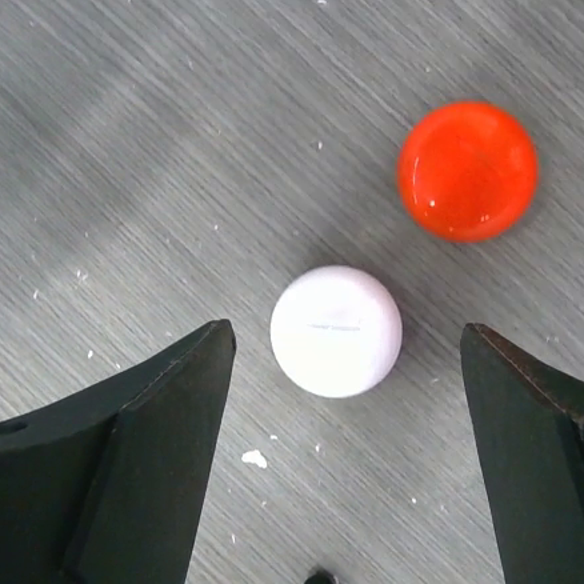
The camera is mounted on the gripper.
Q1. Could you tell me the width of the red disc (cm)?
A1. around 4.8 cm

Q2. Depth reading at the red disc (cm)?
A2. around 17.9 cm

